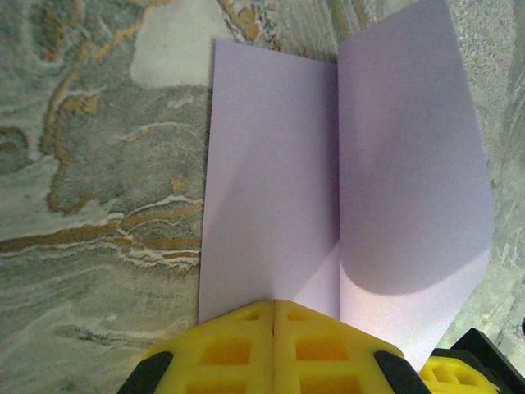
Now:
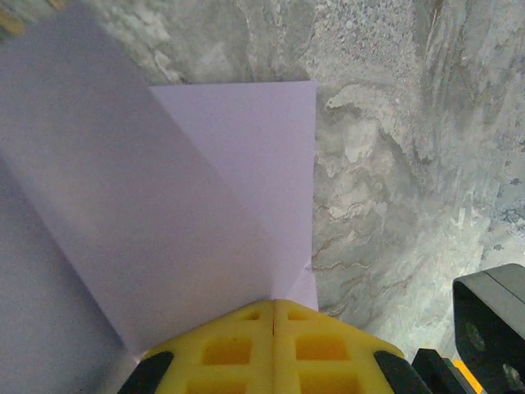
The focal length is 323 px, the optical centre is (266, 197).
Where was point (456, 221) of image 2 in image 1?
[500, 253]
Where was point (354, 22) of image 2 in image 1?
[476, 53]
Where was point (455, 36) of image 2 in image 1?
out of view
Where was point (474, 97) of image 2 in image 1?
out of view
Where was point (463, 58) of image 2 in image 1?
out of view
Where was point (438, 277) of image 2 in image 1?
[474, 303]
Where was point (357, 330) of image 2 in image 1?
on the gripper
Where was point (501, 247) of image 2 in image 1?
out of view
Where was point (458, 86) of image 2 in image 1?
out of view
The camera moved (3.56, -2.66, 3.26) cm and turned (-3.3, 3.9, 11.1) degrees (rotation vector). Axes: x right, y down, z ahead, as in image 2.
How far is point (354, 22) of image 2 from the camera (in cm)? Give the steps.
Match in image 1: (476, 53)
Lens distortion: small
Corrected for the turn = (476, 53) rotated by (3.3, -3.9, -11.1) degrees = (419, 0)
Shift in x = 419 - 354 = 65 px
Pixels from centre = 419 - 266 = 153 px
Depth = (focal length * move right - pixels from centre * move ahead) / shift = (323 * 3.56 - 153 * 3.26) / 65 = (1149.88 - 498.78) / 65 = 651.1 / 65 = 10.0 cm
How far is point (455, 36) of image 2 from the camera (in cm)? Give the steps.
Match in image 1: out of view, so can't triangulate
Depth ≈ 16.7 cm
